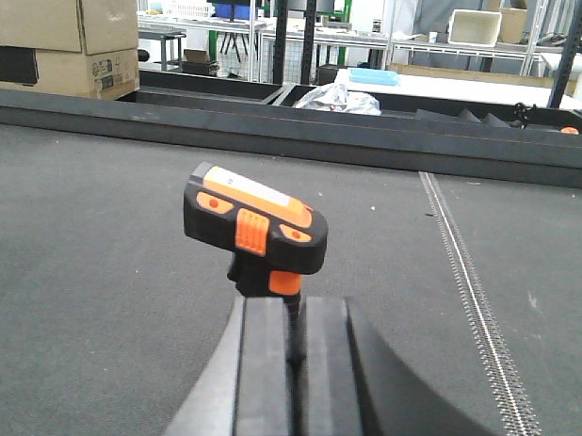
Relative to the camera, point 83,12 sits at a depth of 37.0 in.
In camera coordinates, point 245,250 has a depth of 12.2 in.
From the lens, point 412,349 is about 18.1 in away.
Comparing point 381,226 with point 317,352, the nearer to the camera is point 317,352.
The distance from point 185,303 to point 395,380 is 17.1 in.
